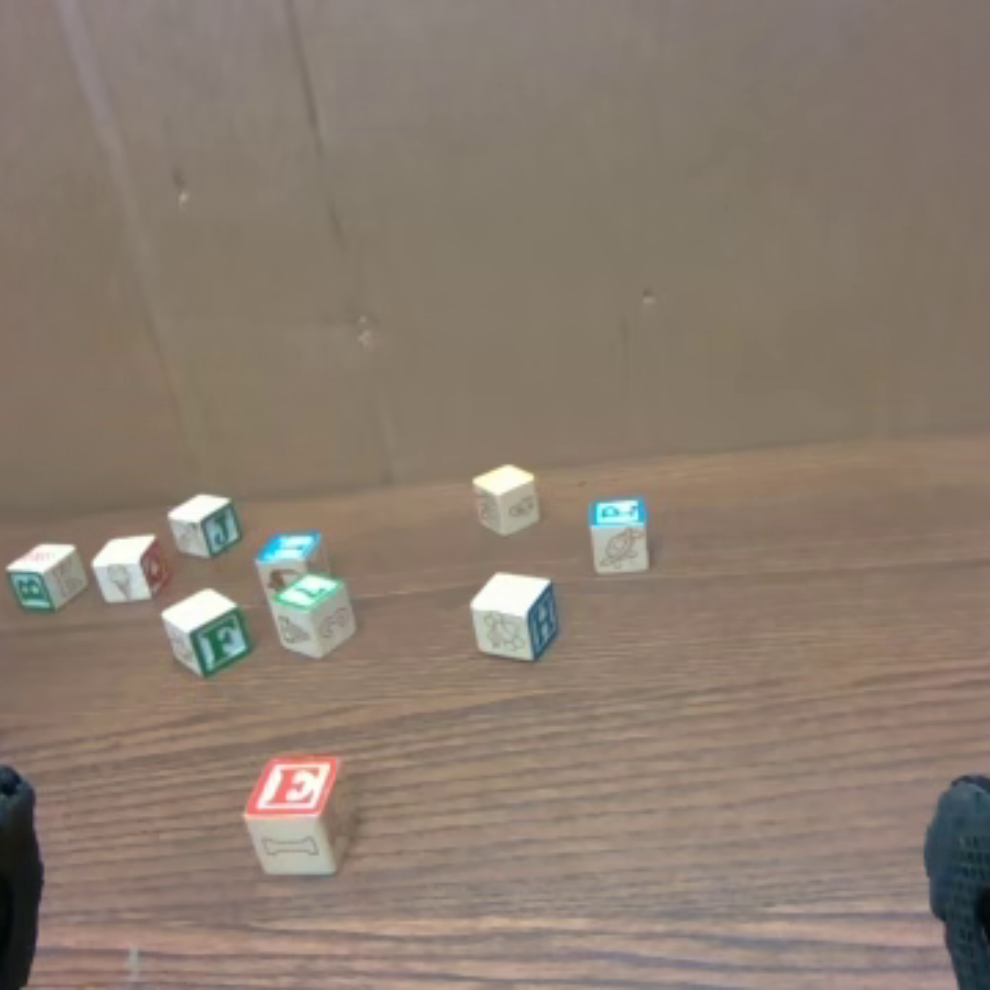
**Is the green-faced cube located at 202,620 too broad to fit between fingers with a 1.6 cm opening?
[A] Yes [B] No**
A

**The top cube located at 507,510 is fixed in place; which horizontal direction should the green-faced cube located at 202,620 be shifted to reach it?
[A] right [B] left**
A

